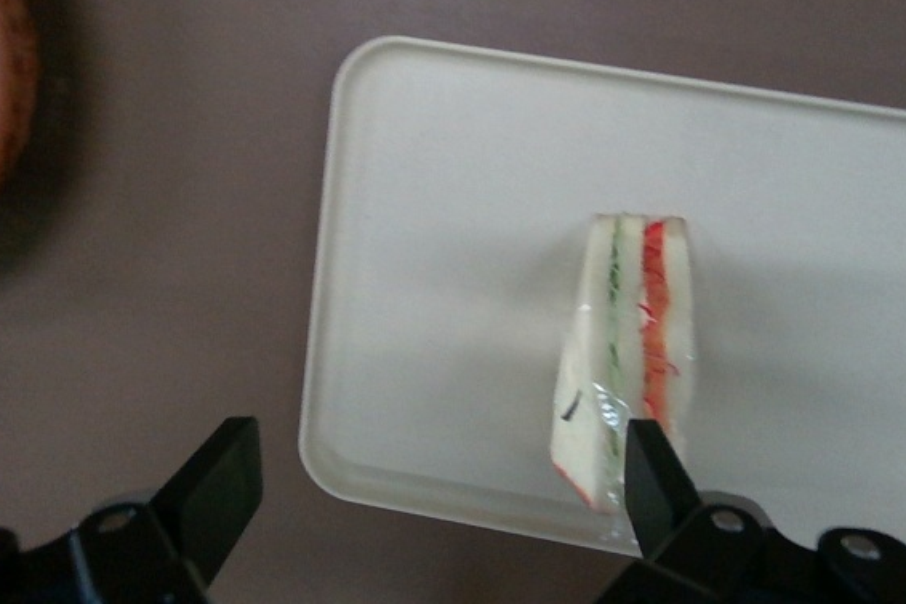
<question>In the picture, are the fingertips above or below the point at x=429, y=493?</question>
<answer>above</answer>
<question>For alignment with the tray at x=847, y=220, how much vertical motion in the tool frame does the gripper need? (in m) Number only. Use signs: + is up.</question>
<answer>0.03</answer>
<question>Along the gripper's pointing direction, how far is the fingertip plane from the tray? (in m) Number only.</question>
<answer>0.16</answer>
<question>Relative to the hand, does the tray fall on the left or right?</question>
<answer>right</answer>
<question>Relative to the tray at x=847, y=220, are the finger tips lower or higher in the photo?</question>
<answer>lower</answer>
